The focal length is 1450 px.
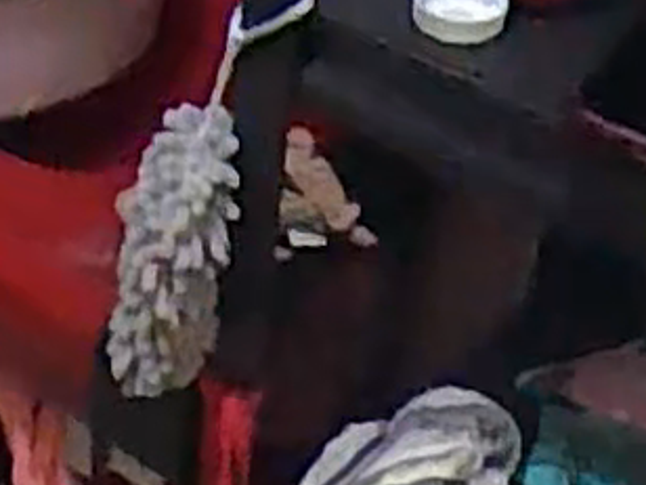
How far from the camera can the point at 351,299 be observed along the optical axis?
104.3 cm

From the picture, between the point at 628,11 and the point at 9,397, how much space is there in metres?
0.553

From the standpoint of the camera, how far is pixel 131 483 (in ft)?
3.232

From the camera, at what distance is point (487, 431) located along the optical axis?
0.679 meters

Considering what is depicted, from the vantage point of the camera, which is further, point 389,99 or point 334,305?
point 334,305

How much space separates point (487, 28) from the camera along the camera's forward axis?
0.623 meters

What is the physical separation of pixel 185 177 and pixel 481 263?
353 millimetres

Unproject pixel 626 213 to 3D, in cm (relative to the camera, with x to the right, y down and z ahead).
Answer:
(11.8, -1.1, 56.6)

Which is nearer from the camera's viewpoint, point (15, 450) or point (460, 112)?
point (460, 112)

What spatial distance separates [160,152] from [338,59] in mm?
108

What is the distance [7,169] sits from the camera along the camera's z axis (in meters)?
0.960

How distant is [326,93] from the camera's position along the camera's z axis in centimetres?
65.7

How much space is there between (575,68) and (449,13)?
0.058m

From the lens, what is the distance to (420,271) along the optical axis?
0.999m

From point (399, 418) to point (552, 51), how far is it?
18.6 centimetres

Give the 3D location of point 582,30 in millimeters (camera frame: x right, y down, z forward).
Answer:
(109, -89, 618)

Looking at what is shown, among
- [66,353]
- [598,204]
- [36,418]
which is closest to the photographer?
[598,204]

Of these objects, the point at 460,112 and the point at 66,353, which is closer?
the point at 460,112

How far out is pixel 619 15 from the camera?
0.615 metres

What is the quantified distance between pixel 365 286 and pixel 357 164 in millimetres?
114

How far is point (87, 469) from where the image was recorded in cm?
99.7

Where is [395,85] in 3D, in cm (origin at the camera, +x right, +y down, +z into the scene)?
(3.0, -6.4, 60.0)

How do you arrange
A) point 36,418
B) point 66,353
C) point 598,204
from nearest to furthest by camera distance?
point 598,204
point 66,353
point 36,418
